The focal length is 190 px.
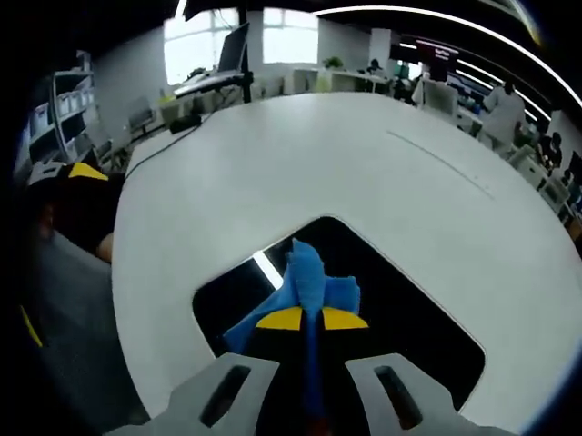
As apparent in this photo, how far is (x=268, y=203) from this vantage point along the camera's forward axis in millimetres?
214

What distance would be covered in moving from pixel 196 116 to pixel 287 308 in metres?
0.570

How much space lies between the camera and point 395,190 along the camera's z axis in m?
0.236

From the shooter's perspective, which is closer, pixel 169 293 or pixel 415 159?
pixel 169 293

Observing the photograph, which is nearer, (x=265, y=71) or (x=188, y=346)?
(x=188, y=346)

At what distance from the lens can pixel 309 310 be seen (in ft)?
0.348

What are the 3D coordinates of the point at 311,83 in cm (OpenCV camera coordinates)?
(23.5, -339.8, 377.7)

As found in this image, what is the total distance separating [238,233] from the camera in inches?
7.24

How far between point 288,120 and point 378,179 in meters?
0.284

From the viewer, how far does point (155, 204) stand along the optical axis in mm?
214

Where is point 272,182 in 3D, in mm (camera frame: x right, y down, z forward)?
(-38, -52, 241)

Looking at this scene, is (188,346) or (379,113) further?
(379,113)

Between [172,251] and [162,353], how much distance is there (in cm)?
10.6

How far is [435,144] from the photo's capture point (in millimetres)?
382

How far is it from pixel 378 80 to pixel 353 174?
3.786 m

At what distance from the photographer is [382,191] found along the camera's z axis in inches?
9.20

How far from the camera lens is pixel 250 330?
108 mm
